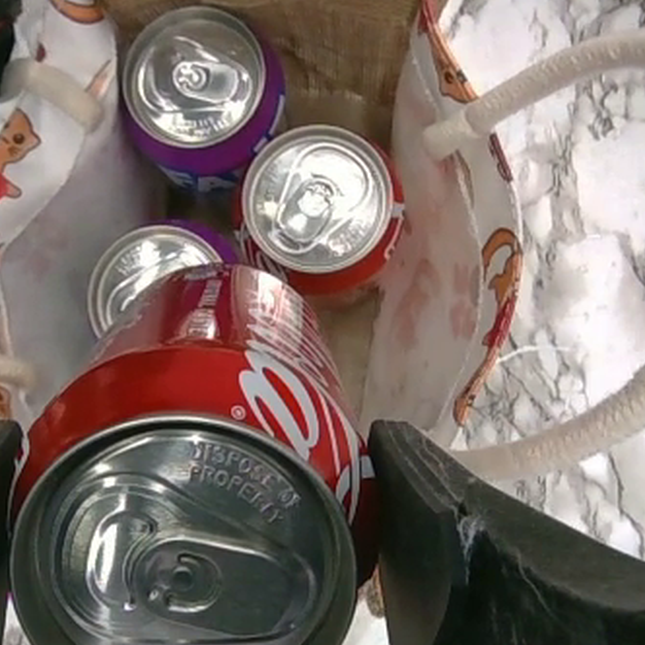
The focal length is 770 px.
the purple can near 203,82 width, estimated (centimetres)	6.1
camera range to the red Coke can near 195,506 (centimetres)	11.3
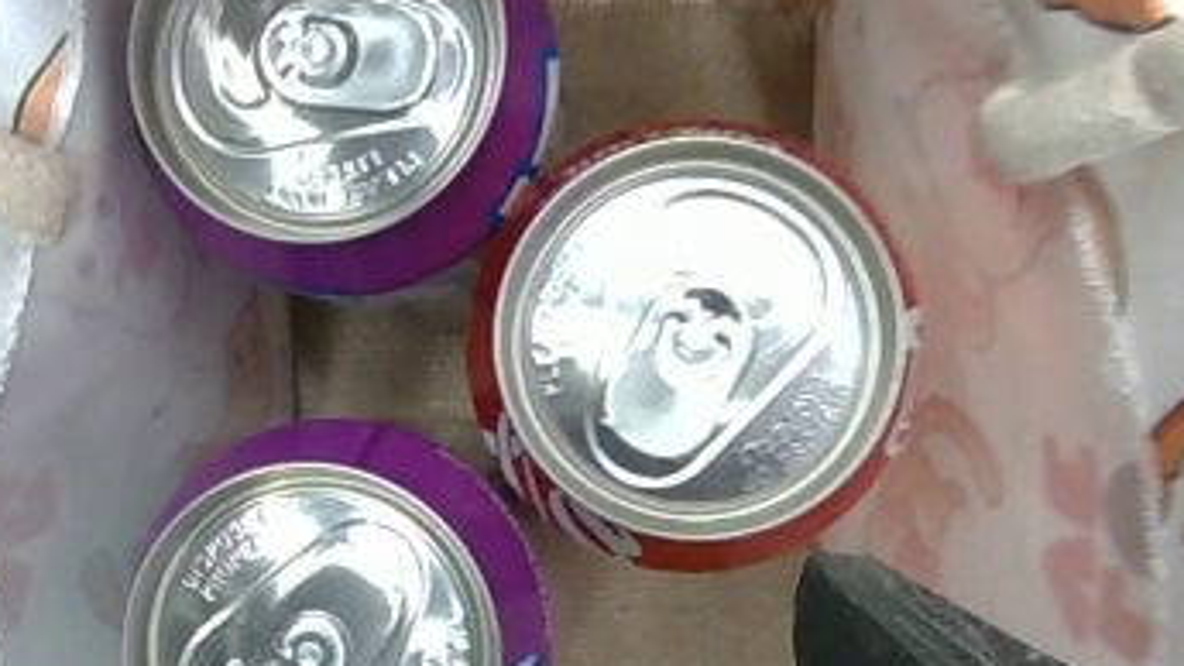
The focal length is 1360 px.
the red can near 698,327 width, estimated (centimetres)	5.9
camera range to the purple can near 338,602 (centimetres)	18.4
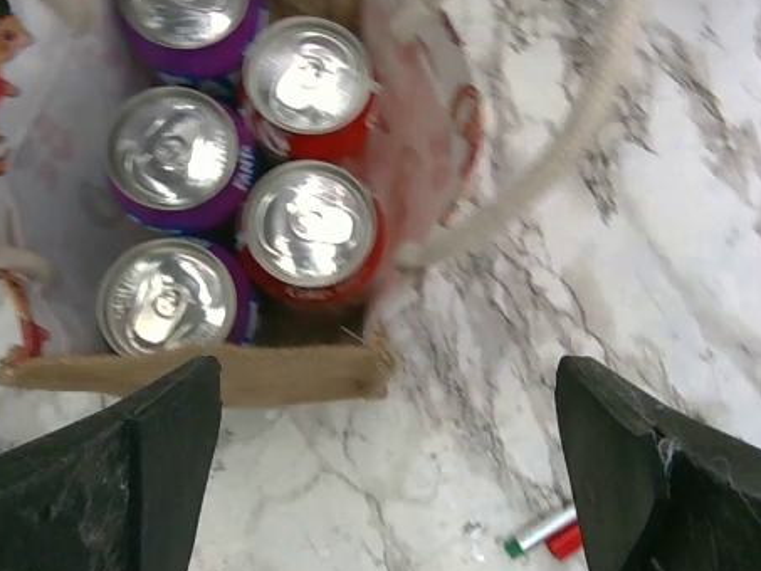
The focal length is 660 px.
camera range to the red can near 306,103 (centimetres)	28.1
